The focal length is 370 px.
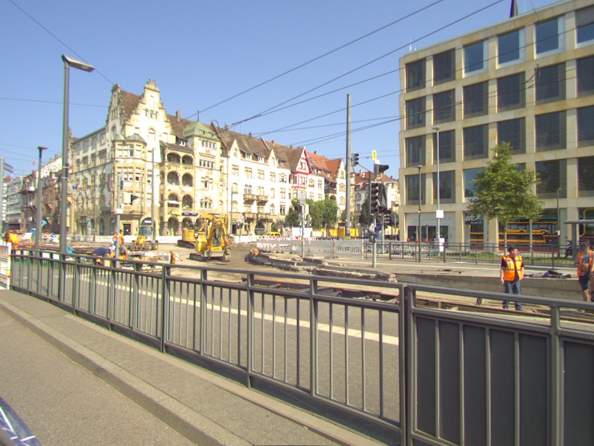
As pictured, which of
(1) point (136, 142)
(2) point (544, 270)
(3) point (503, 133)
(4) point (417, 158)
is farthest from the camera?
(1) point (136, 142)

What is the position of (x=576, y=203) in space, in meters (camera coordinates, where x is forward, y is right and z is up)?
(28.18, 21.03, 1.40)

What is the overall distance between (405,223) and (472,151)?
890cm

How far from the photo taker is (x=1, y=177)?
35.6 feet

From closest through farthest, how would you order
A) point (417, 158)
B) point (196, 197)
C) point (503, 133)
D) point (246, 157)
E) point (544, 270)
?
point (544, 270), point (503, 133), point (417, 158), point (196, 197), point (246, 157)

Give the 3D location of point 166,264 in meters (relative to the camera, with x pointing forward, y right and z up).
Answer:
(23.92, -8.45, -2.63)

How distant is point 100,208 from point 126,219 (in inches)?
353

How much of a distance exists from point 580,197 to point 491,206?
8058 mm

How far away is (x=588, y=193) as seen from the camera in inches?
1103

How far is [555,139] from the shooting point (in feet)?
96.9

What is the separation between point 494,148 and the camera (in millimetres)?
26038

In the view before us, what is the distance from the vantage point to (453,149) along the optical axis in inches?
1362

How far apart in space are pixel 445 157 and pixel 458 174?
2202 mm

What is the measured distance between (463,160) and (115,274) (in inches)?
1209

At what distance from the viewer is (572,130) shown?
93.5 feet

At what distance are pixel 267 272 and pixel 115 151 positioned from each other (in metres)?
46.9

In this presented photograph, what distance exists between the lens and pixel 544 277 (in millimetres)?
10788

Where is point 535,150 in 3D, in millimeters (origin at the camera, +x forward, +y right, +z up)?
(30251, 19288, 5690)

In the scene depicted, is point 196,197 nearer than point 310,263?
No

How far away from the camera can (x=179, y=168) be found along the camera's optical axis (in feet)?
200

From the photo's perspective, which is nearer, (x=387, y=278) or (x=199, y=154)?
(x=387, y=278)

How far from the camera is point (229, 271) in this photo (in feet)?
64.5

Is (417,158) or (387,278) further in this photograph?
(417,158)
